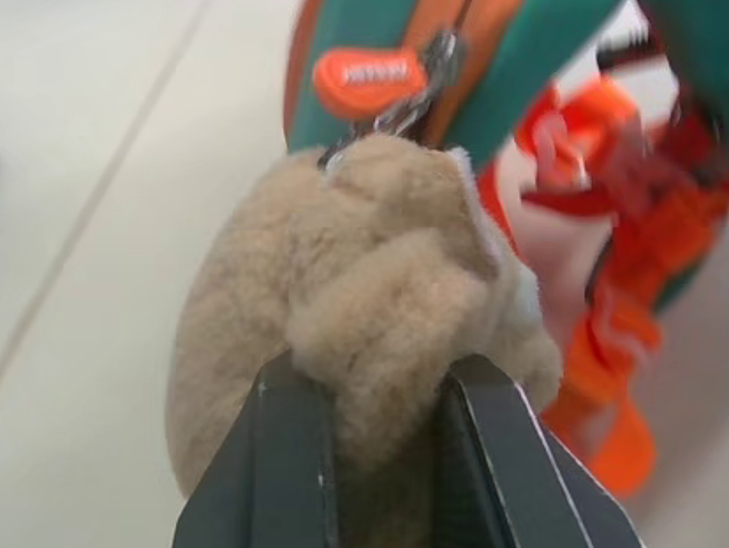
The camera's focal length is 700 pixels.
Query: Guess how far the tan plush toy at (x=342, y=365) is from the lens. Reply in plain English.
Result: Looking through the camera, the tan plush toy at (x=342, y=365) is about 7.9 centimetres away.
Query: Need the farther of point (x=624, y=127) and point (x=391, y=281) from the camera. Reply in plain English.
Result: Comparing point (x=624, y=127) with point (x=391, y=281), the object at greater depth is point (x=624, y=127).
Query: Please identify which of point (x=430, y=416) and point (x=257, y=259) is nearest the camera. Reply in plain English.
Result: Between point (x=430, y=416) and point (x=257, y=259), the one that comes first in depth is point (x=430, y=416).
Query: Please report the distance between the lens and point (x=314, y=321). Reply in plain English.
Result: In this image, the depth of point (x=314, y=321) is roughly 8.4 centimetres.
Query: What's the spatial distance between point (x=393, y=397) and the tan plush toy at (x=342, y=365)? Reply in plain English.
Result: Taking depth into account, point (x=393, y=397) and the tan plush toy at (x=342, y=365) are 0.7 centimetres apart.
